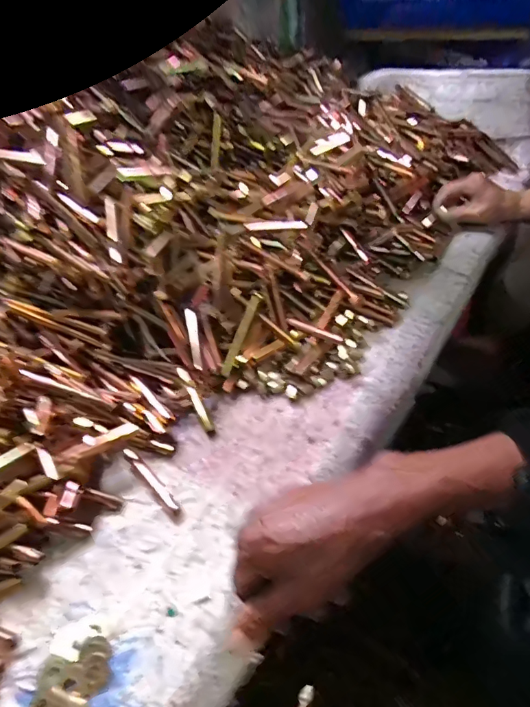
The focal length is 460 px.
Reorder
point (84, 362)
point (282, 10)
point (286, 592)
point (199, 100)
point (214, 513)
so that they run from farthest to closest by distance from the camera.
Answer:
point (282, 10)
point (199, 100)
point (84, 362)
point (214, 513)
point (286, 592)

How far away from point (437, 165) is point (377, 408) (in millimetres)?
474

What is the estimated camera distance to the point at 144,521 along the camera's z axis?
419mm

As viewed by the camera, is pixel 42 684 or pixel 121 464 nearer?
pixel 42 684

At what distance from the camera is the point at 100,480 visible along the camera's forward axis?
0.46 m

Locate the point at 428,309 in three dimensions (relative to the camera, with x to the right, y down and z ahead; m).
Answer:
(0.204, -0.052, 0.553)

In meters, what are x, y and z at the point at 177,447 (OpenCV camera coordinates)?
(-0.086, 0.097, 0.474)

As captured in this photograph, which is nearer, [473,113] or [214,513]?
[214,513]

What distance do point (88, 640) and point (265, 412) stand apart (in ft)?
0.80

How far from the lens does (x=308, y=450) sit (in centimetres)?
43.2

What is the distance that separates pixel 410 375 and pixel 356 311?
111 millimetres

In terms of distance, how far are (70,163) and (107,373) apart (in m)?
0.24

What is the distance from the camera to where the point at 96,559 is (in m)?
0.40

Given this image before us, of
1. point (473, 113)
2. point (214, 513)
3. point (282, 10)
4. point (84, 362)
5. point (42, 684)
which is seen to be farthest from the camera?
point (282, 10)

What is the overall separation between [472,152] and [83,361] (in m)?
0.72

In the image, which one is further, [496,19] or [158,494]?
[496,19]

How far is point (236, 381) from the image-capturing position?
510 mm

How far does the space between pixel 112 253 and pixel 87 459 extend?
0.22m

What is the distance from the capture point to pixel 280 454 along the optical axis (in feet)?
1.45

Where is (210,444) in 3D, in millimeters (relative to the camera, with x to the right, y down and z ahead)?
(-54, 95, 472)

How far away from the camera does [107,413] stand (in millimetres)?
479

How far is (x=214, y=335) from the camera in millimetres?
544

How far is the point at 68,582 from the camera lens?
39.0cm
